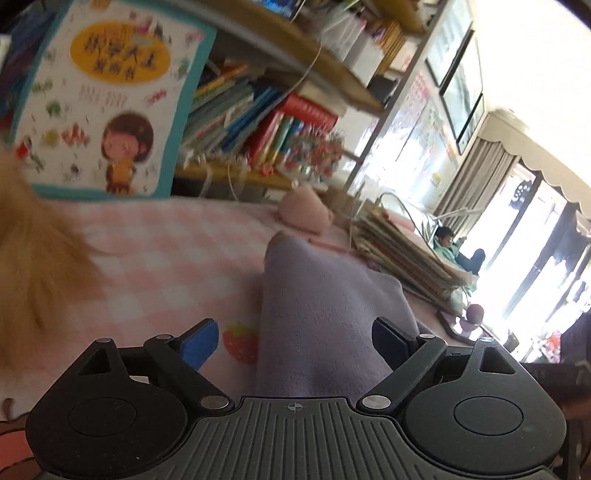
Prompt: how far away is the folded lavender fleece garment at pixel (325,314) from the camera in this shot
(in cm) Leave out the unit.
Response: 20.0

Prompt: Quick one: depth of the pink plush at pixel (303,214) (cm)? Leave out the unit.
Response: 48.8

Prompt: Going by depth from the camera, is the spot at (260,468) the nearer one relative to the pink checked tablecloth at pixel (166,259)?
Response: Yes.

Prompt: How far is the spot at (156,113) from where the picture was taken (cm)? Leave out the unit.
Response: 29.2

Prompt: Which is farther away in this picture, the spot at (79,135) or the spot at (420,157)?
Response: spot at (420,157)

Prompt: Please report the distance between the lens and the spot at (529,236). (in cm) Leave out the unit.
Response: 258.5

Prompt: Is the spot at (191,201) less than 60 centimetres away from where the picture was taken?
Response: Yes.

Prompt: the camera and the spot at (367,110) more than 90 centimetres apart?
Response: No.

